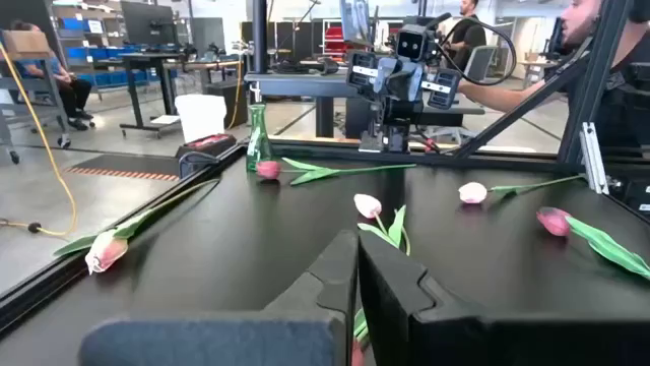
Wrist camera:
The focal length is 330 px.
- Question for the scene: gripper goes 80 centimeters ahead in its facing direction — is the pale pink tulip @ column 369, row 206 still beyond it? (Y/N)
- N.
- how far till the fingertips are even with the leaf @ column 84, row 242
A rough figure will do.
- 25 centimeters.
- left or right of the jaws: the leaf @ column 84, row 242
- Left.
